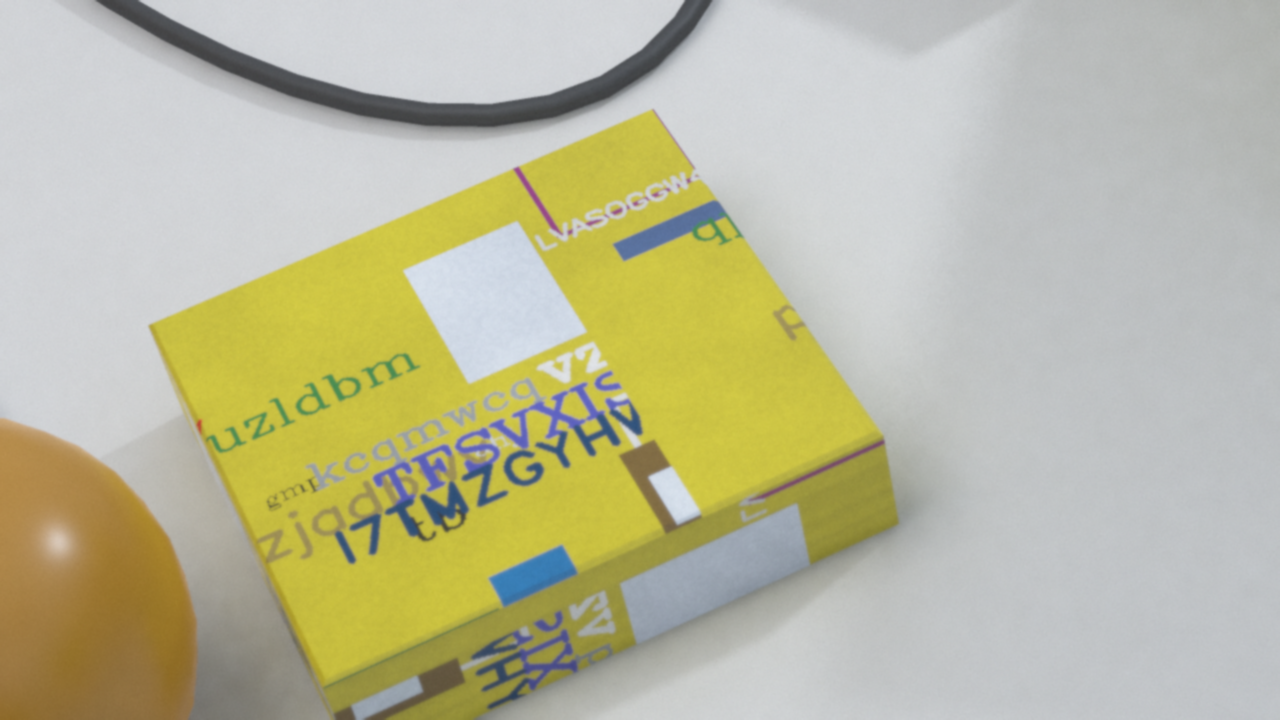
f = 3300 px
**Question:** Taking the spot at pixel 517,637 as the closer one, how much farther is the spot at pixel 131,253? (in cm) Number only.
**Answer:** 9.1

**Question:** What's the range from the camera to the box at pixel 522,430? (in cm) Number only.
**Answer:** 49.5

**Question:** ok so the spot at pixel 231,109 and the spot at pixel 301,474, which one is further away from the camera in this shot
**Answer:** spot at pixel 231,109

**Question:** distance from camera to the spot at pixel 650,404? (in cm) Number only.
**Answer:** 49.4

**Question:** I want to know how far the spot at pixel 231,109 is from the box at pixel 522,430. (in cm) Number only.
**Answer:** 12.4

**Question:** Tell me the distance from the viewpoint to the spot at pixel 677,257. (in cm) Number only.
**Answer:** 51.5

